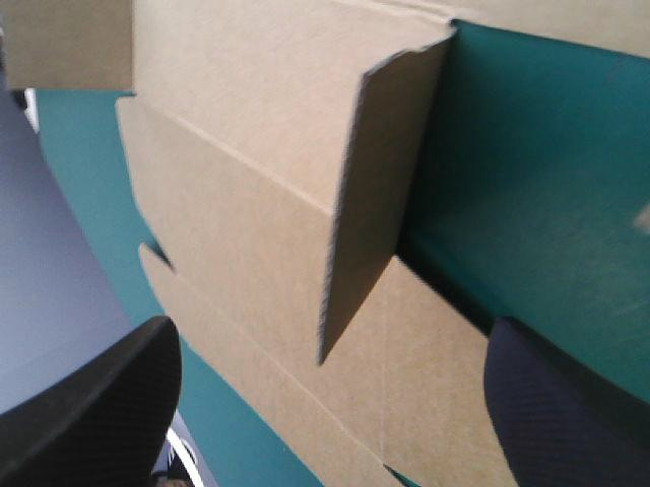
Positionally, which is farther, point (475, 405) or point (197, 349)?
point (197, 349)

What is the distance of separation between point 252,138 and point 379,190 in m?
0.168

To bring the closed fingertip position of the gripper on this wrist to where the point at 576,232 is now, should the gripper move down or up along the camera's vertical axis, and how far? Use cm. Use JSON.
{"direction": "up", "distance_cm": 2.8}

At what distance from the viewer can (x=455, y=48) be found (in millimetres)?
191

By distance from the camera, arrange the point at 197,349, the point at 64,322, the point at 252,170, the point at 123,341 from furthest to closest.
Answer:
the point at 64,322
the point at 197,349
the point at 252,170
the point at 123,341

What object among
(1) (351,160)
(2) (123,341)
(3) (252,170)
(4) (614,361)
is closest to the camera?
(2) (123,341)

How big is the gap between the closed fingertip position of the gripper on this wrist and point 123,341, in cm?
4.7

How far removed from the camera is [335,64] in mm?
243

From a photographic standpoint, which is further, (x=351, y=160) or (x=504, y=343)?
(x=351, y=160)

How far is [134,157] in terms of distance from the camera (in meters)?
0.509

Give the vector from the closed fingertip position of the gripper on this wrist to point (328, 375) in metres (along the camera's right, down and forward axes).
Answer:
(0.002, 0.076, 0.225)

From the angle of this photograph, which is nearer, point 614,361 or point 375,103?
point 375,103

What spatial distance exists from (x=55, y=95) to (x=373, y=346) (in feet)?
2.001

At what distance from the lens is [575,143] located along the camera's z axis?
6.62 inches

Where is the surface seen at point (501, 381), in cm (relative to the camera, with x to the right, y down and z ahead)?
(3.9, 3.6, 11.1)

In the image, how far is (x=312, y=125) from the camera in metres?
0.272

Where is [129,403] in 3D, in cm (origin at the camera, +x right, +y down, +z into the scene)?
(-3.7, 3.5, 9.5)

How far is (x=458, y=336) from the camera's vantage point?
236mm

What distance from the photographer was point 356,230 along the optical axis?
16.4 cm

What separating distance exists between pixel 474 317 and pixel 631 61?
4.82 inches

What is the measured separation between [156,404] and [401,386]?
0.662ft

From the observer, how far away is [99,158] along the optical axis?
620mm

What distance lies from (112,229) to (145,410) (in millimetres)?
626

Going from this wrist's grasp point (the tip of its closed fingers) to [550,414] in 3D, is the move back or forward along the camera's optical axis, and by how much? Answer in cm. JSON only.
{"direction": "back", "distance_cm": 3.2}

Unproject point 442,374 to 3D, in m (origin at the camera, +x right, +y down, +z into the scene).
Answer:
(0.060, 0.078, 0.255)

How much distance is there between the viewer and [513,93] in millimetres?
179
